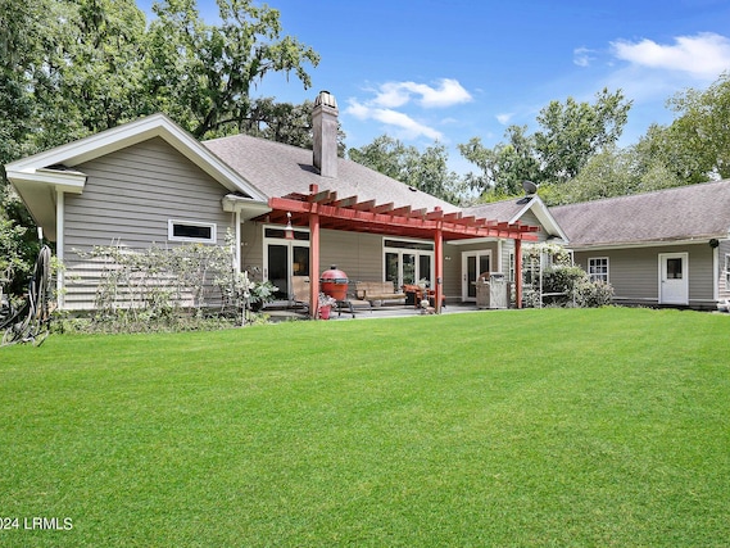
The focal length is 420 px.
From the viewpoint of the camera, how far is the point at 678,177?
94.0ft

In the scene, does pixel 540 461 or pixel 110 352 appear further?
pixel 110 352

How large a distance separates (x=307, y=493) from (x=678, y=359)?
5.26m

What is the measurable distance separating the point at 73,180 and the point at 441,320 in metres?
7.77

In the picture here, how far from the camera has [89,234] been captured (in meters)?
8.10

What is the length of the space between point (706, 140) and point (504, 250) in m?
21.3

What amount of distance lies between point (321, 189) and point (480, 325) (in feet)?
21.6

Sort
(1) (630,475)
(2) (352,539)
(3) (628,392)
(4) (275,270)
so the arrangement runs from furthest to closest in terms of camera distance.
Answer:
(4) (275,270) > (3) (628,392) > (1) (630,475) > (2) (352,539)

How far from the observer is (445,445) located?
266 cm

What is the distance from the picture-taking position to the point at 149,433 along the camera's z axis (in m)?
2.89

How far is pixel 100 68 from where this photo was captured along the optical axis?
17.7m

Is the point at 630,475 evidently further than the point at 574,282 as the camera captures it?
No

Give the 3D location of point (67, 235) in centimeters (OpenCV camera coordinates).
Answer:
(-546, -71, 789)

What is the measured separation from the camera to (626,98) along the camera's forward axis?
114ft

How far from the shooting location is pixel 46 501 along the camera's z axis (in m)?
2.08

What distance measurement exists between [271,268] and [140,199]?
162 inches

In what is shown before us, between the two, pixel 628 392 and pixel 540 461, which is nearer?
pixel 540 461

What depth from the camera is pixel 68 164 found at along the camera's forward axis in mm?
7923

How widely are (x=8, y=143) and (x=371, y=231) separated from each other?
13563 millimetres

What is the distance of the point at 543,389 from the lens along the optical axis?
152 inches

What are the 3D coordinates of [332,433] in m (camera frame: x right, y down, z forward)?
(-0.22, 1.09, 2.87)

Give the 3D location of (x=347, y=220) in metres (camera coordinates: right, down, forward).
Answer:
(-0.45, -1.39, 10.71)

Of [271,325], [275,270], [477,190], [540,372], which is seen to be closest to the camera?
[540,372]
